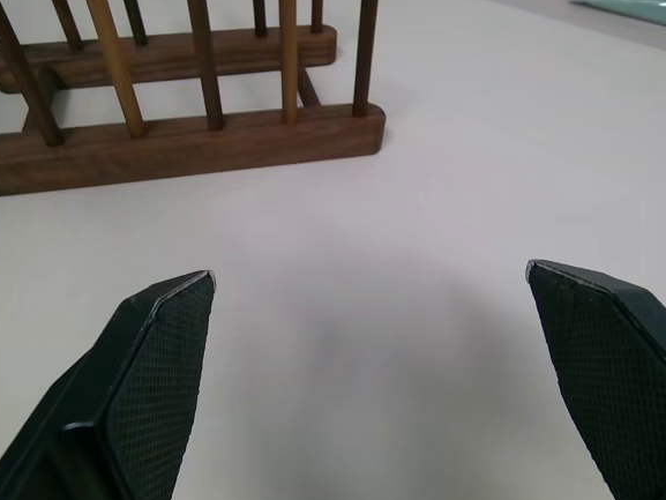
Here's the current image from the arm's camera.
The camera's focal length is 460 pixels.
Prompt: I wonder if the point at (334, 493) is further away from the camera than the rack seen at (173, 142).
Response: No

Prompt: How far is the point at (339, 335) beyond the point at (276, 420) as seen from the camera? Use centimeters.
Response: 2.4 centimetres

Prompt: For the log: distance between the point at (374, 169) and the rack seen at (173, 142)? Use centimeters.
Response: 10.1 centimetres

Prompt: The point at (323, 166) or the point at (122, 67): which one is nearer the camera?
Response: The point at (122, 67)

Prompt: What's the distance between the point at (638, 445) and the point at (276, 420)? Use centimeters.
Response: 9.7 centimetres

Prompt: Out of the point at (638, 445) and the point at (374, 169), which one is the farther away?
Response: The point at (374, 169)

